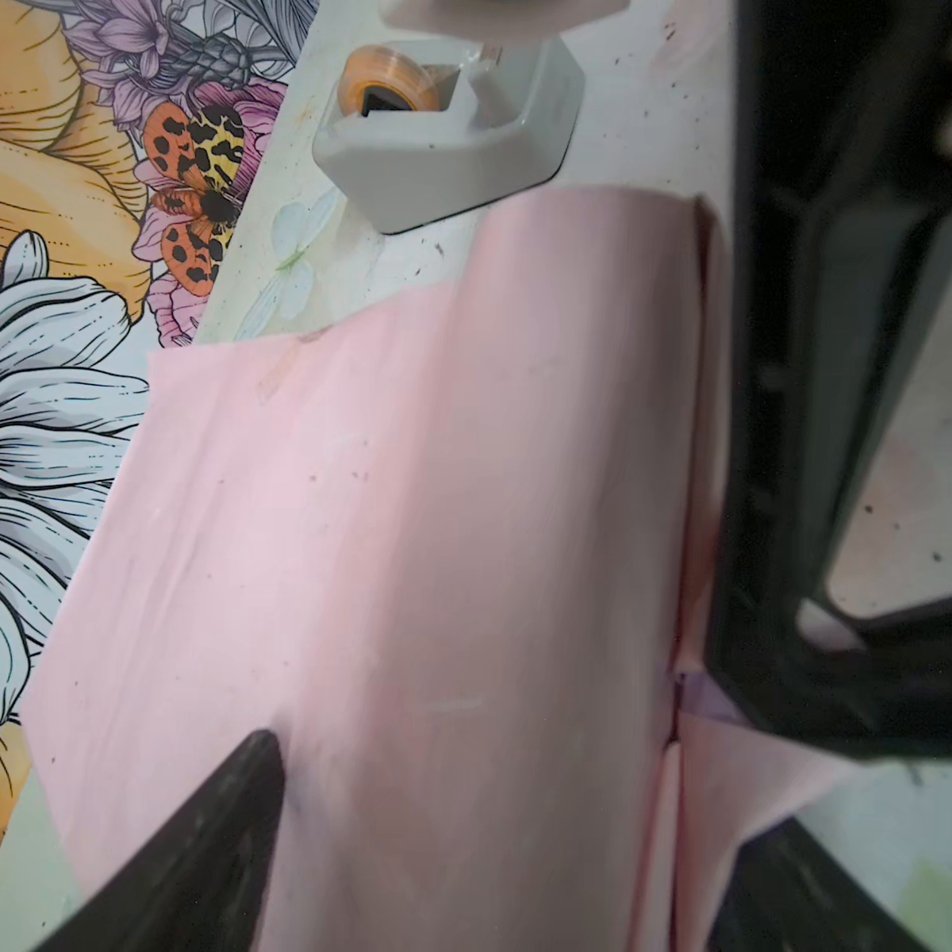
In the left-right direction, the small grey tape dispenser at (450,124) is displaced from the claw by 1.0 centimeters left.
